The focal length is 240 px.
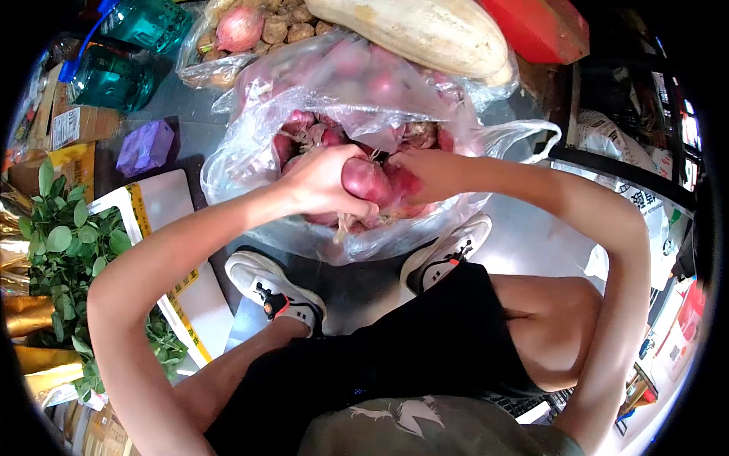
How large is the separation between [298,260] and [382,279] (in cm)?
21.8

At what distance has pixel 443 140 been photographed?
0.39 m

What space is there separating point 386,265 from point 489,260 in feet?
1.23

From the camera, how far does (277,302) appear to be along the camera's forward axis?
0.46 metres

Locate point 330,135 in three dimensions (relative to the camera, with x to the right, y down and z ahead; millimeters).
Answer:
(-41, -170, 374)

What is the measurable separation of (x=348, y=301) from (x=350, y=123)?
0.48 m

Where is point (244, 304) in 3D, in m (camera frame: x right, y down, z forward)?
(-0.308, 0.194, 0.587)

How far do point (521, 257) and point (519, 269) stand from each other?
0.05 m

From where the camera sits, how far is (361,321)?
662 mm

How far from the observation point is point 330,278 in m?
0.57

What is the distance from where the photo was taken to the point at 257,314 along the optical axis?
23.70 inches

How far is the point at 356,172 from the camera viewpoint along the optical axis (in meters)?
0.28

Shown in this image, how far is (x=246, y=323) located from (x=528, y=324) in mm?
659

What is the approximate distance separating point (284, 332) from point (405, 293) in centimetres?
36.1

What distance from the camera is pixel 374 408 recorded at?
0.20 metres

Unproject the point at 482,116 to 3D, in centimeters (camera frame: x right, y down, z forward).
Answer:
(32.0, -29.5, 46.7)

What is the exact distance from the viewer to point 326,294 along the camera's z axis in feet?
1.95

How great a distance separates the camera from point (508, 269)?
0.68m
